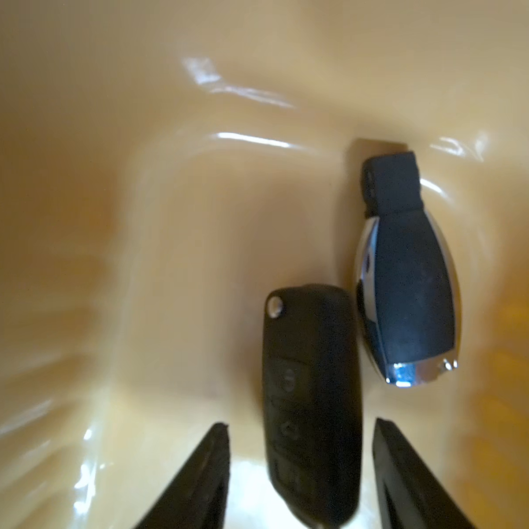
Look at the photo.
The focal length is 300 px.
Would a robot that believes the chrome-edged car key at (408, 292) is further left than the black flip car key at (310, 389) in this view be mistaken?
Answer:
yes
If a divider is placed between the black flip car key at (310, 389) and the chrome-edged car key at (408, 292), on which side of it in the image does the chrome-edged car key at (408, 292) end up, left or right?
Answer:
right
